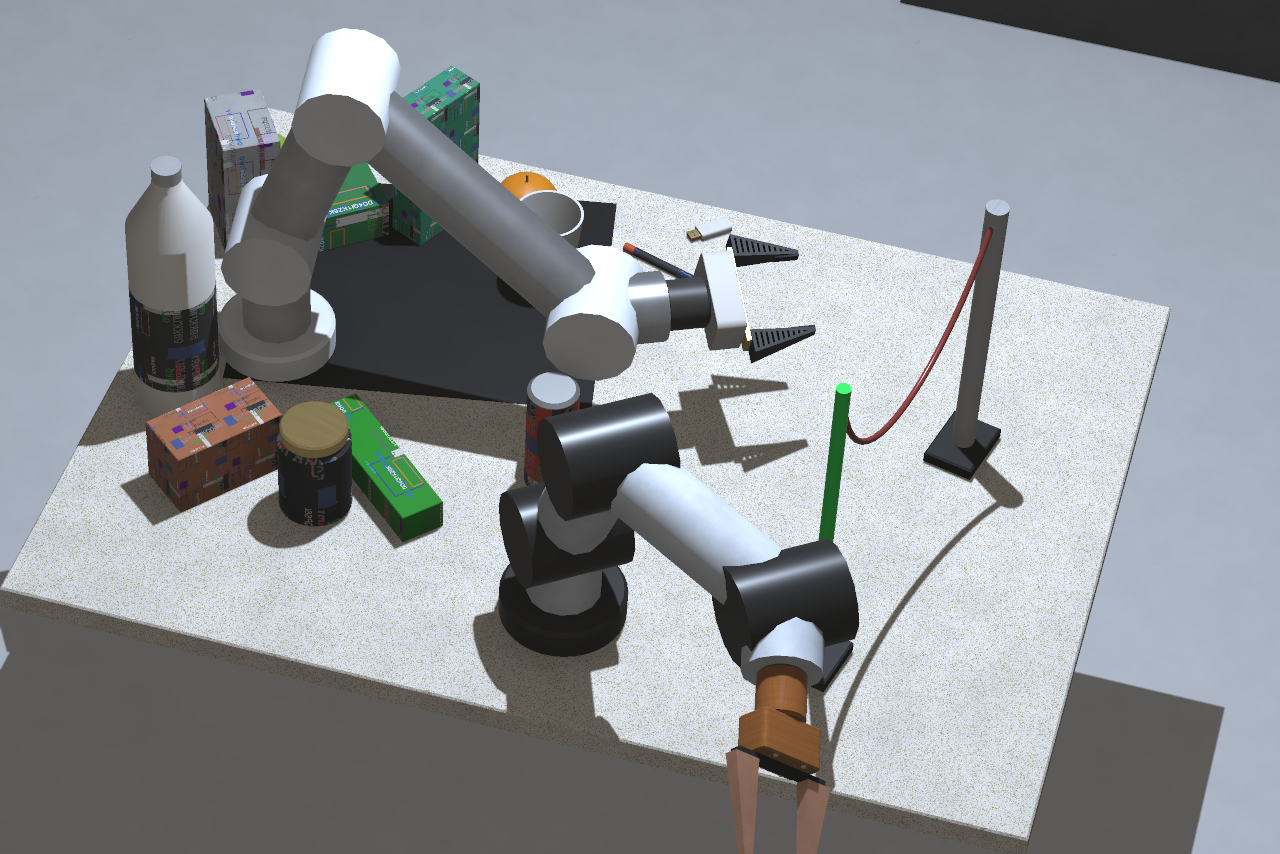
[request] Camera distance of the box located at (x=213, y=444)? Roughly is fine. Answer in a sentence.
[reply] The distance from the camera to the box located at (x=213, y=444) is 13 feet.
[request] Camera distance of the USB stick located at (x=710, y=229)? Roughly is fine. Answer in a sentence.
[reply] The distance from the camera to the USB stick located at (x=710, y=229) is 14 feet.
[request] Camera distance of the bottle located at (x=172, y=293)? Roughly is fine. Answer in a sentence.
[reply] The distance from the camera to the bottle located at (x=172, y=293) is 13 feet.
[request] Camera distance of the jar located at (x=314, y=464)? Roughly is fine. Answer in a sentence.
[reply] The distance from the camera to the jar located at (x=314, y=464) is 13 feet.
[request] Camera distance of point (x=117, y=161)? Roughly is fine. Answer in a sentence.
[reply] The distance from the camera to point (x=117, y=161) is 17 feet.
